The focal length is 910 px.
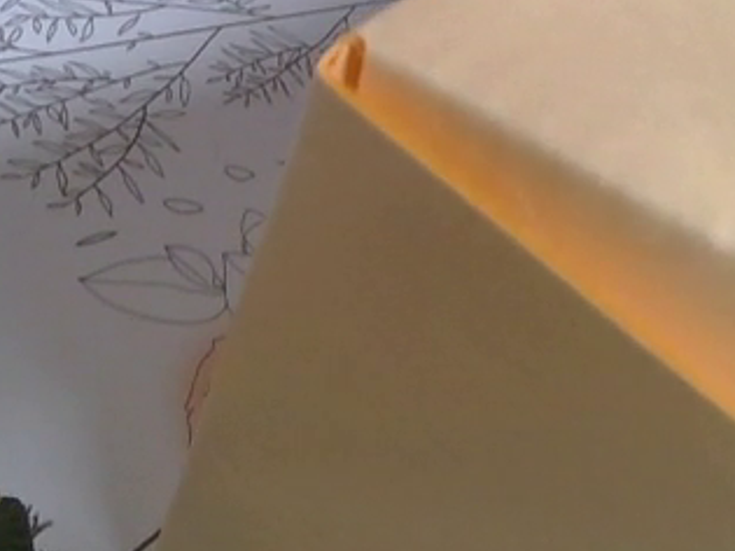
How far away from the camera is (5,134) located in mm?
168

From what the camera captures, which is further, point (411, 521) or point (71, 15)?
point (71, 15)

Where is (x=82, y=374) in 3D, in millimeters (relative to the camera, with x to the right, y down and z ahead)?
(-47, 16, 147)

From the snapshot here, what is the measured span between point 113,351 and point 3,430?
0.073 ft

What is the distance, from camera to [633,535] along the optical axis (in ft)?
0.197

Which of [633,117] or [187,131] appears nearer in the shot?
[633,117]

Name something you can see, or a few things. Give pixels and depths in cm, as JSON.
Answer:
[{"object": "paper box", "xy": [589, 349], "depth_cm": 5.5}]

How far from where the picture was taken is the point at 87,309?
154 millimetres

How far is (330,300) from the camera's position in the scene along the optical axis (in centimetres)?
6.7

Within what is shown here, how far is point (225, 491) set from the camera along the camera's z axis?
9.1cm

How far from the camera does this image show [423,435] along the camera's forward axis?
6.7 centimetres

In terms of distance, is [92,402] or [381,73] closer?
[381,73]

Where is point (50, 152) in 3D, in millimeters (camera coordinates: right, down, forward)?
(-61, -24, 169)

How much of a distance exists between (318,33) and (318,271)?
0.540 feet

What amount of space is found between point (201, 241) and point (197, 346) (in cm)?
2.3

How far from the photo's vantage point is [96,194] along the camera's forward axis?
168 millimetres

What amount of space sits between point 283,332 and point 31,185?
0.110 metres

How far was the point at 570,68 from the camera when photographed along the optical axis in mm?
61
